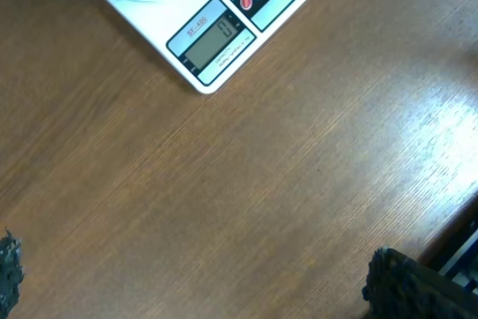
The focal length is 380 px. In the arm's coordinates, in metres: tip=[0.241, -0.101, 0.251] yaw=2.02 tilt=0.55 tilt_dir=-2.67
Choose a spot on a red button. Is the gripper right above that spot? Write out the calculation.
Red button: pixel (247, 0)
Spot straight below the gripper: (202, 193)
Error right in the picture: about 0.040 m
Error up in the picture: about 0.180 m
Picture right, in the arm's axes = (cos(yaw), sin(yaw)) = (cos(2.02), sin(2.02)) = (-0.434, 0.901)
Picture up, in the arm's axes = (-sin(yaw), cos(yaw)) = (-0.901, -0.434)
Move = error right * picture right + error up * picture up = 0.040 * (-0.434, 0.901) + 0.180 * (-0.901, -0.434) = (-0.180, -0.042) m
Target = tip + move = (0.241, -0.101) + (-0.180, -0.042) = (0.061, -0.143) m
Distance to move = sqrt((-0.180)^2 + (-0.042)^2) = 0.185 m
Lined up (within 0.02 m)? 0.185 >= 0.02, so no
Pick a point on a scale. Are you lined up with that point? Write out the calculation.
Scale: pixel (208, 20)
Spot straight below the gripper: (202, 193)
Error right in the picture: about 0.004 m
Error up in the picture: about 0.160 m
Picture right, in the arm's axes = (cos(yaw), sin(yaw)) = (cos(2.02), sin(2.02)) = (-0.434, 0.901)
Picture up, in the arm's axes = (-sin(yaw), cos(yaw)) = (-0.901, -0.434)
Move = error right * picture right + error up * picture up = 0.004 * (-0.434, 0.901) + 0.160 * (-0.901, -0.434) = (-0.146, -0.066) m
Target = tip + move = (0.241, -0.101) + (-0.146, -0.066) = (0.095, -0.167) m
Distance to move = sqrt((-0.146)^2 + (-0.066)^2) = 0.160 m
Lined up (within 0.02 m)? 0.160 >= 0.02, so no
